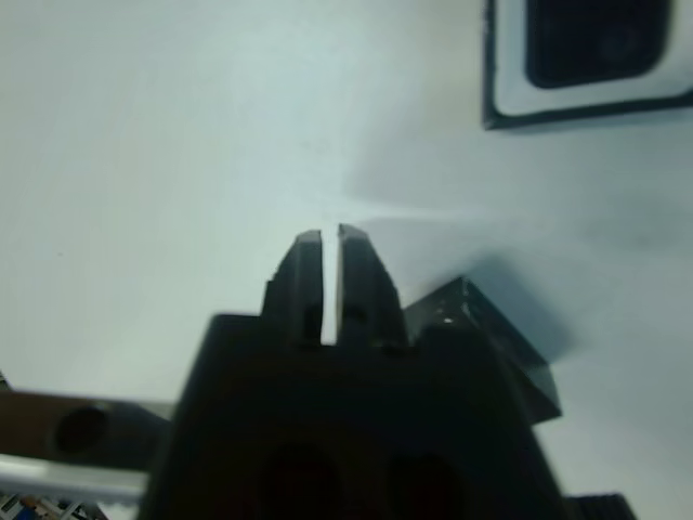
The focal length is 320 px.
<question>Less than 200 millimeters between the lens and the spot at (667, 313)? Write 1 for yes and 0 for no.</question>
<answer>1</answer>
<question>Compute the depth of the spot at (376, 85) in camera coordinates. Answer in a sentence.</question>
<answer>The distance between the lens and the spot at (376, 85) is 11.5 centimeters.</answer>
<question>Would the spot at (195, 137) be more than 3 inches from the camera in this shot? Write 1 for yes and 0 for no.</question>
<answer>1</answer>
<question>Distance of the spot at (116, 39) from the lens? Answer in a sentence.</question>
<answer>The spot at (116, 39) has a depth from the camera of 14.4 centimeters.</answer>
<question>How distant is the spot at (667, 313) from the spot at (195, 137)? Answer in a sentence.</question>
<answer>The segment joining the spot at (195, 137) and the spot at (667, 313) has a length of 20.3 centimeters.</answer>
